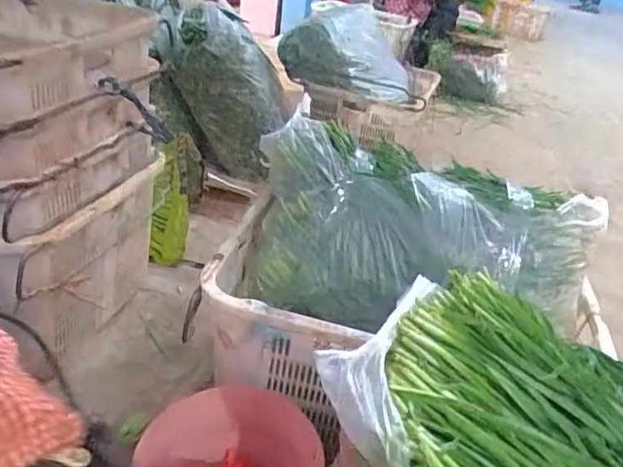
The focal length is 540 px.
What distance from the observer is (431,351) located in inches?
22.32

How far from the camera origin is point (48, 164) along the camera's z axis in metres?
0.87

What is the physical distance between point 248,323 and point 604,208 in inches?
27.31

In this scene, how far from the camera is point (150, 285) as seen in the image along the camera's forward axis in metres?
1.44

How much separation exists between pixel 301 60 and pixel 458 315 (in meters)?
1.57

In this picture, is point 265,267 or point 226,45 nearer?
point 265,267

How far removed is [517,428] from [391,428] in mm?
133

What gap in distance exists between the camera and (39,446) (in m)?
0.31

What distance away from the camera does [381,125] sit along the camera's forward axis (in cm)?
197.6

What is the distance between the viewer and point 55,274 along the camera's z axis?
96.8cm

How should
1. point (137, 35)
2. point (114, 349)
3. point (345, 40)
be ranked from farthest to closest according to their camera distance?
point (345, 40)
point (114, 349)
point (137, 35)

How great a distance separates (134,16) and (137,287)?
25.30 inches

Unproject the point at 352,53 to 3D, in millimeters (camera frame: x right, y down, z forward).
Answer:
(154, -670, 1993)

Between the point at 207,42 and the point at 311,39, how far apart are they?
0.41m

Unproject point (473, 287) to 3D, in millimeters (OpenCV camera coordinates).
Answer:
(195, 65, 637)

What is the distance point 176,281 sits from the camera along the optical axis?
4.746 feet

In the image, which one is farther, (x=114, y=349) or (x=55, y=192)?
(x=114, y=349)

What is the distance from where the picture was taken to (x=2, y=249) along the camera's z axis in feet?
2.93

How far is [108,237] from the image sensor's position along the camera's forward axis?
111.5cm

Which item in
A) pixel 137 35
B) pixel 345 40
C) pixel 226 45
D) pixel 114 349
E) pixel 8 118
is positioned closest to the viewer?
pixel 8 118

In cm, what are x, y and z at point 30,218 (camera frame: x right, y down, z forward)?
(-44.5, -2.4, 86.9)

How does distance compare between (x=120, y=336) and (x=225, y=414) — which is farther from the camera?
(x=120, y=336)

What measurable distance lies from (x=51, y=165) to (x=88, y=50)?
10.08 inches
